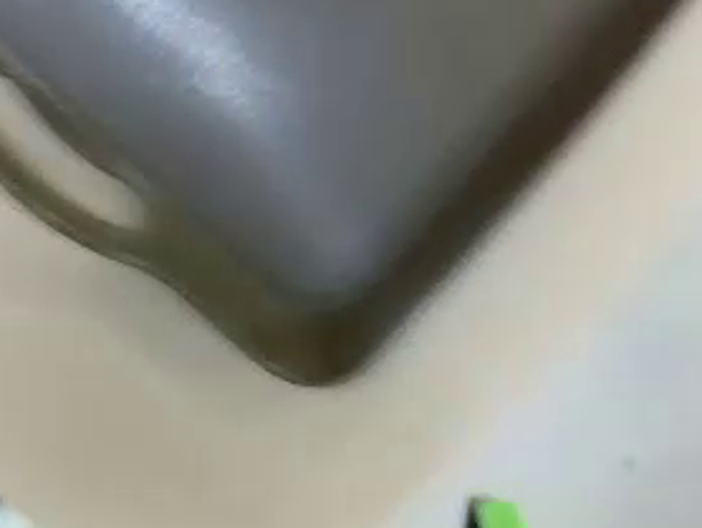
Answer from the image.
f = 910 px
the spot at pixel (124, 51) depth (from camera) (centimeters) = 33
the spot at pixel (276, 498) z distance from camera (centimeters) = 39
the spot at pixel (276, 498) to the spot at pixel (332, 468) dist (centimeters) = 3
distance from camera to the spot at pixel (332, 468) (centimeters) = 39
